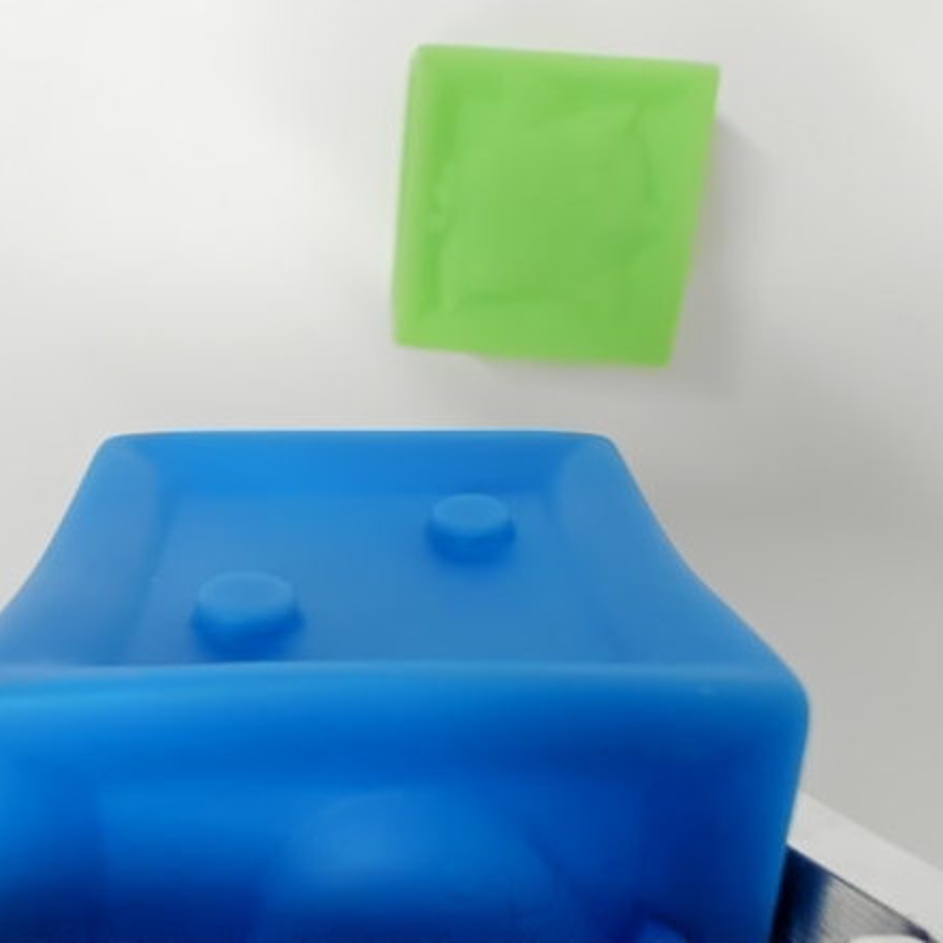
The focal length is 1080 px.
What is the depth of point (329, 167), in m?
0.25
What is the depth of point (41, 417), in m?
0.26
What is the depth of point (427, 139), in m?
0.20
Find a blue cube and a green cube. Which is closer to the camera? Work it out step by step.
Blue cube: pixel (314, 685), depth ≈ 6.9 cm
Green cube: pixel (551, 165), depth ≈ 19.8 cm
Compare the depths: 6.9 < 19.8
Answer: blue cube
